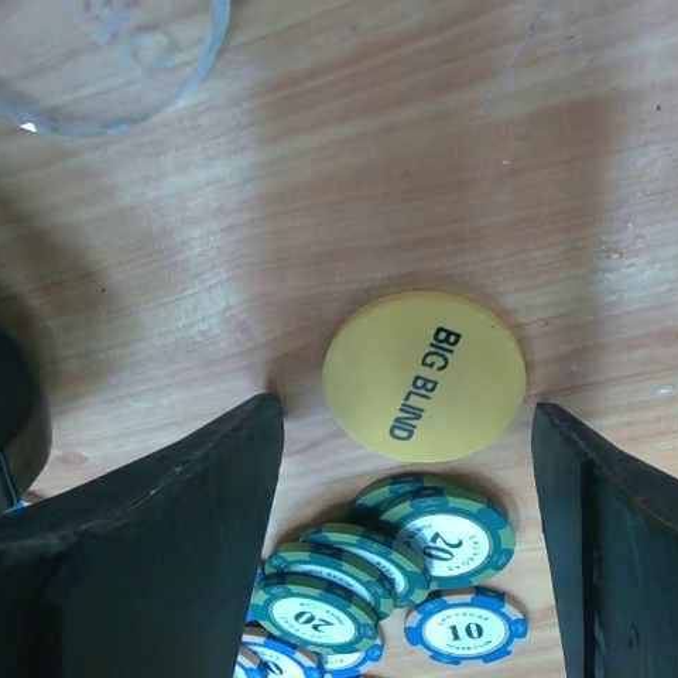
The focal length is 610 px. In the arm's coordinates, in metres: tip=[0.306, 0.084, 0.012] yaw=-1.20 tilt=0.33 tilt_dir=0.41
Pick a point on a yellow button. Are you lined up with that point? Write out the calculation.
Yellow button: pixel (424, 367)
Spot straight below the gripper: (405, 408)
Offset right in the image ~ 0.005 m
Offset up in the image ~ 0.013 m
Image right, in the arm's axes = (cos(yaw), sin(yaw)) = (cos(-1.20), sin(-1.20)) = (0.362, -0.932)
Image up, in the arm's axes = (-sin(yaw), cos(yaw)) = (0.932, 0.362)
Move = offset right * image right + offset up * image up = 0.005 * (0.362, -0.932) + 0.013 * (0.932, 0.362) = (0.014, 0.000) m
Target = tip + move = (0.306, 0.084) + (0.014, 0.000) = (0.320, 0.084) m
Distance to move = sqrt(0.014**2 + 0.000**2) = 0.014 m
Lined up (within 0.02 m)? 0.014 < 0.02, so yes
